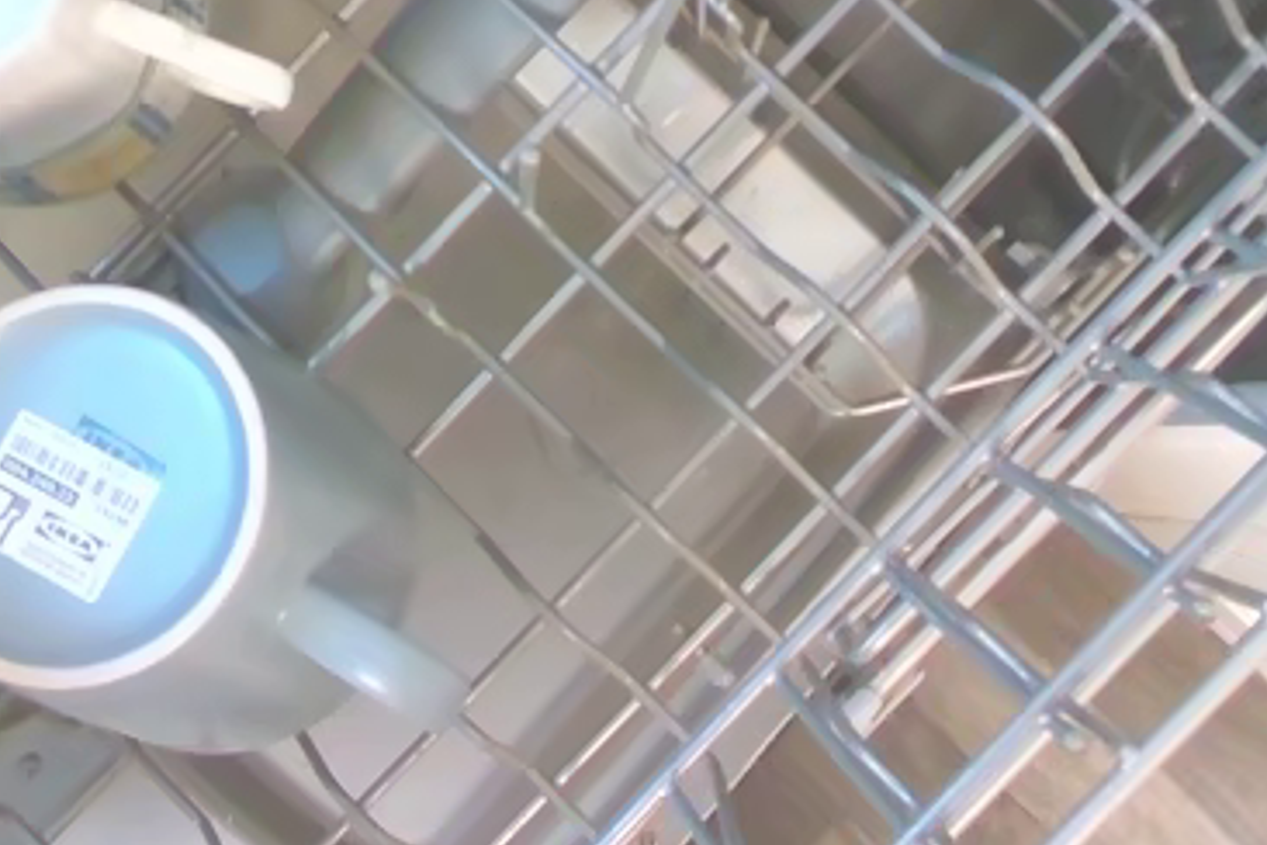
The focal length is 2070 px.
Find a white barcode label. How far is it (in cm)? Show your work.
Position in the image: (64, 496)
Opposite edges: (25, 561), (102, 426)
Size in the image = sqrt((102 - 25)^2 + (561 - 426)^2) = 155 px
Real size ≈ 2.8 cm
Depth = focal length * real size / size in the image = 2070 * 2.8 / 155 = 37.4 cm
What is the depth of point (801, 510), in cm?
79.5
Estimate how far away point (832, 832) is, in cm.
112.0
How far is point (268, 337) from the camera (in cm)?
51.9
